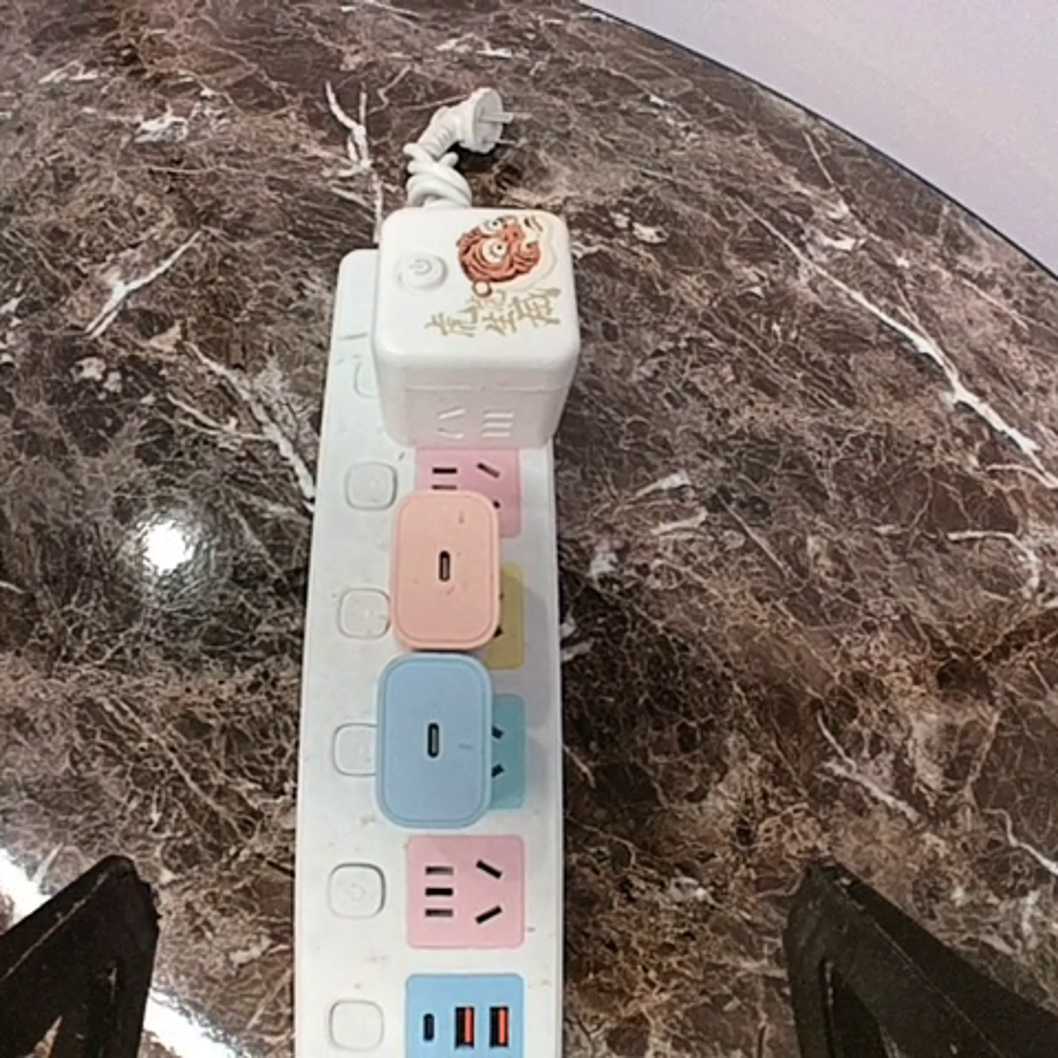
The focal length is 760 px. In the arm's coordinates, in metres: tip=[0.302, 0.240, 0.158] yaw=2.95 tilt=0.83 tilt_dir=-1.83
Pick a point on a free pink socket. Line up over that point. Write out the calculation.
Free pink socket: pixel (463, 880)
Spot straight below the gripper: (447, 865)
Offset right in the picture ~ 0.004 m
Offset up in the picture ~ -0.005 m
Picture right, in the arm's axes = (cos(yaw), sin(yaw)) = (cos(2.95), sin(2.95)) = (-0.982, 0.190)
Picture up, in the arm's axes = (-sin(yaw), cos(yaw)) = (-0.190, -0.982)
Move = offset right * picture right + offset up * picture up = 0.004 * (-0.982, 0.190) + (-0.005) * (-0.190, -0.982) = (-0.003, 0.006) m
Target = tip + move = (0.302, 0.240) + (-0.003, 0.006) = (0.299, 0.246) m
Length of the move = sqrt((-0.003)**2 + 0.006**2) = 0.007 m
Lined up to begin with (within 0.02 m)? 0.007 < 0.02, so yes
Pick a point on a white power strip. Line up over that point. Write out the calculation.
White power strip: pixel (366, 986)
Spot straight below the gripper: (447, 865)
Offset right in the picture ~ -0.023 m
Offset up in the picture ~ -0.037 m
Picture right, in the arm's axes = (cos(yaw), sin(yaw)) = (cos(2.95), sin(2.95)) = (-0.982, 0.190)
Picture up, in the arm's axes = (-sin(yaw), cos(yaw)) = (-0.190, -0.982)
Move = offset right * picture right + offset up * picture up = -0.023 * (-0.982, 0.190) + (-0.037) * (-0.190, -0.982) = (0.030, 0.032) m
Target = tip + move = (0.302, 0.240) + (0.030, 0.032) = (0.332, 0.272) m
Length of the move = sqrt(0.030**2 + 0.032**2) = 0.044 m
Lined up to begin with (within 0.02 m)? 0.044 >= 0.02, so no
